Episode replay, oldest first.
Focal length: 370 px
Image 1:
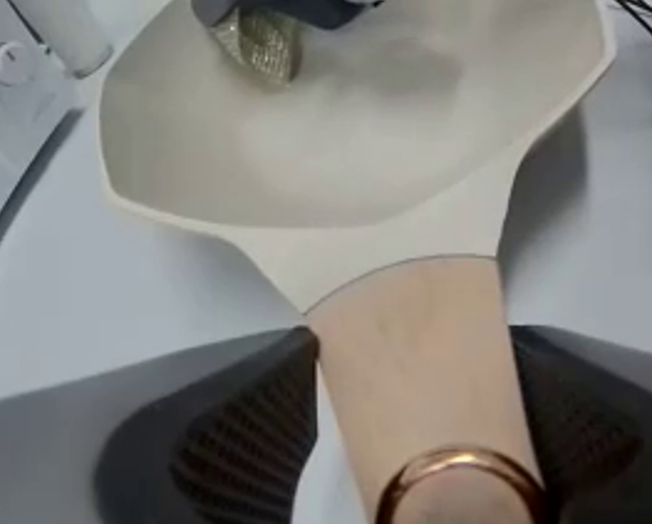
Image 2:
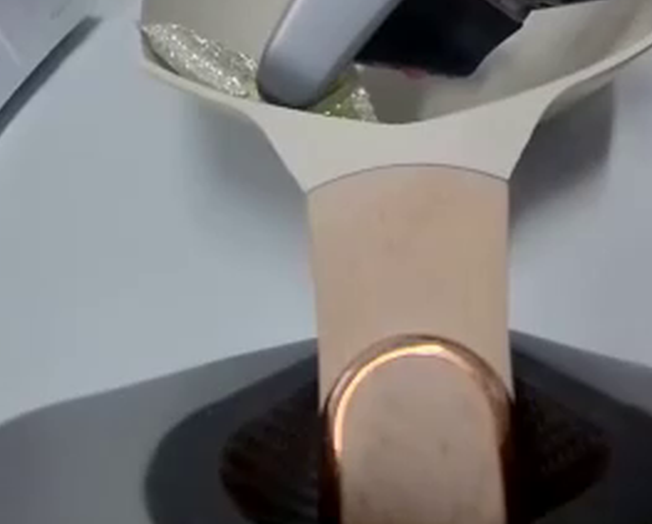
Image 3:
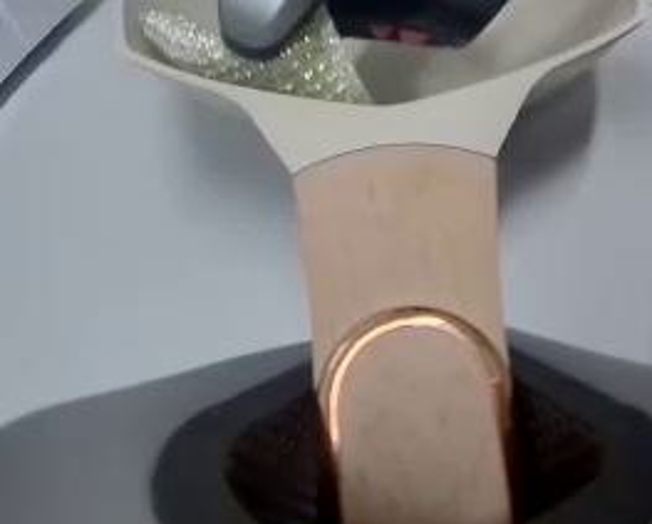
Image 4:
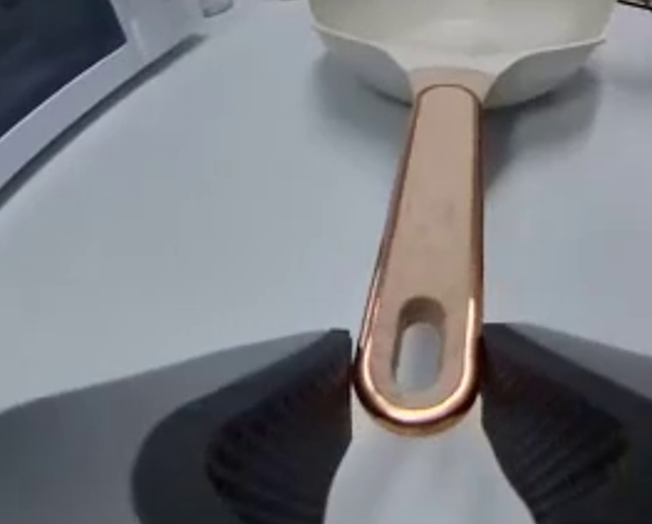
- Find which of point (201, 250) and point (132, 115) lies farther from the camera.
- Point (132, 115).
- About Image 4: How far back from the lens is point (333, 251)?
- Around 0.270 m.
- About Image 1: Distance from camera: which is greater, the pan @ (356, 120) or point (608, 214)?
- The pan @ (356, 120).
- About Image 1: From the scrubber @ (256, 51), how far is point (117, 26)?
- Around 0.396 m.
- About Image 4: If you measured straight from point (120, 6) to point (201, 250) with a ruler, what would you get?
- Around 0.332 m.
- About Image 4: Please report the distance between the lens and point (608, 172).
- Around 0.247 m.
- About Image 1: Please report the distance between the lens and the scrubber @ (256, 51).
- Around 0.264 m.
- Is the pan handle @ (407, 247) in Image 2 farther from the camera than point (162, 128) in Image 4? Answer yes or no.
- No.
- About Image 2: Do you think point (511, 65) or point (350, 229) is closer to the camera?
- Point (350, 229).
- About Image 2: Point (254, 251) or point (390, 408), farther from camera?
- Point (254, 251).
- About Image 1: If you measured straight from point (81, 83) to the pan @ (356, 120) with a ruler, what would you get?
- Around 0.410 m.
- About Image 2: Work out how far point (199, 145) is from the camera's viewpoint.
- Around 0.242 m.
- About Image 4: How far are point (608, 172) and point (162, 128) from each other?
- Around 0.442 m.
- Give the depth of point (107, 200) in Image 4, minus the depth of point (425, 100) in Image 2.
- 0.143 m.
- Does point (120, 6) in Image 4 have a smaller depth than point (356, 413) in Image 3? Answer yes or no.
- No.
